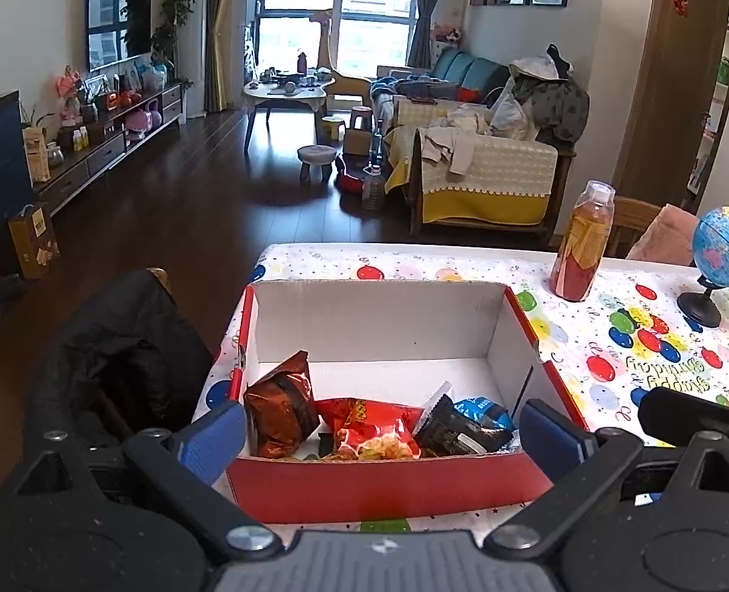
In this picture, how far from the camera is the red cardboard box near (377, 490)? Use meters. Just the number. 0.32
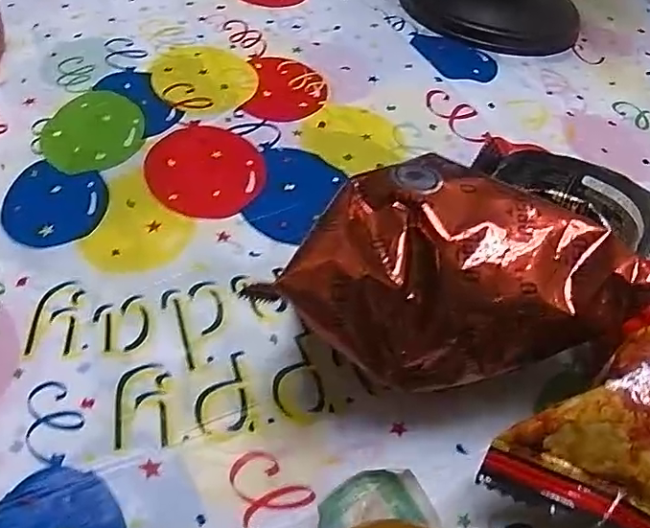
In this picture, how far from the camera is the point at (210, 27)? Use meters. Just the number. 0.33
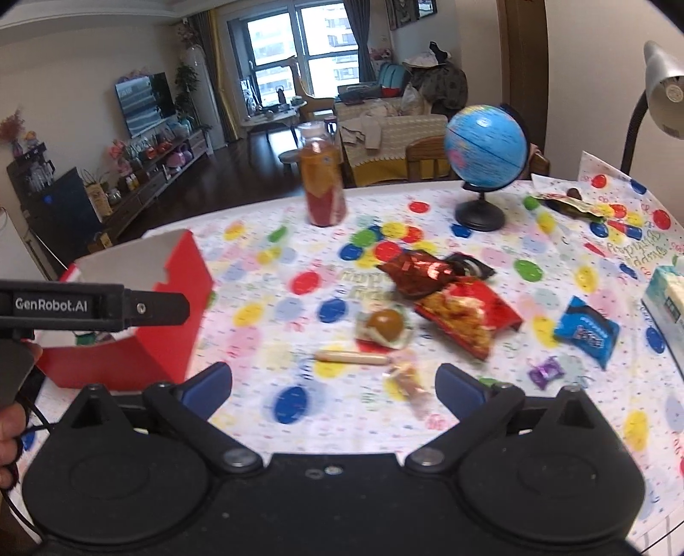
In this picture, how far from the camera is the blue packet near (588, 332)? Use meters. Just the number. 0.28
